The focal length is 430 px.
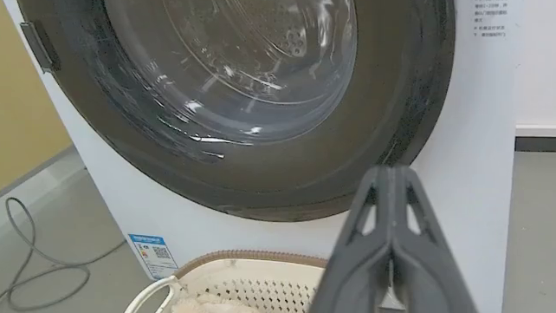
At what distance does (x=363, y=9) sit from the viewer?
0.383m

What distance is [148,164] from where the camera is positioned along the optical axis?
1.938 ft

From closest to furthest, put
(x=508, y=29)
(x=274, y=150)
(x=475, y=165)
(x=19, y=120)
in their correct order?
1. (x=508, y=29)
2. (x=475, y=165)
3. (x=274, y=150)
4. (x=19, y=120)

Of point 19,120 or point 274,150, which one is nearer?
point 274,150

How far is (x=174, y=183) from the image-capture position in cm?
58.8

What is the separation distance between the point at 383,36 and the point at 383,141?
107 millimetres

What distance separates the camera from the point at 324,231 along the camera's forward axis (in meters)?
0.576

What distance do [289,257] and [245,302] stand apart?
11.8cm

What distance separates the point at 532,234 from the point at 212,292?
1.819 ft

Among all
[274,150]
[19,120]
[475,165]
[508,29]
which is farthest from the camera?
[19,120]

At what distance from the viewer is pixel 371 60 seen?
0.402 metres

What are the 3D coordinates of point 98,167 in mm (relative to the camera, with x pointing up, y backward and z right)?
(-17, -693, -254)

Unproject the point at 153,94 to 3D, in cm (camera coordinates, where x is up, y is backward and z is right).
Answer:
(7.6, -57.6, -14.9)

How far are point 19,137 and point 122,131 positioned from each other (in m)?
0.730

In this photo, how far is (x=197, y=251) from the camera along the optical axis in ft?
2.340

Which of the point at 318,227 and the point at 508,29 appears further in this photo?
the point at 318,227

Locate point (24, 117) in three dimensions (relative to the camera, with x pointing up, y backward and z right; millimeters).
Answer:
(94, -1181, -599)

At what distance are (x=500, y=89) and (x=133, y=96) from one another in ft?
1.403

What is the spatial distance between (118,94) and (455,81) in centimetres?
39.6

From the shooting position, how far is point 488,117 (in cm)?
39.7

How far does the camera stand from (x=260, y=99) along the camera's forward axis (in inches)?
22.30

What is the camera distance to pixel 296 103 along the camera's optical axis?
536 millimetres

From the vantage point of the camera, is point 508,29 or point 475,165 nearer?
point 508,29
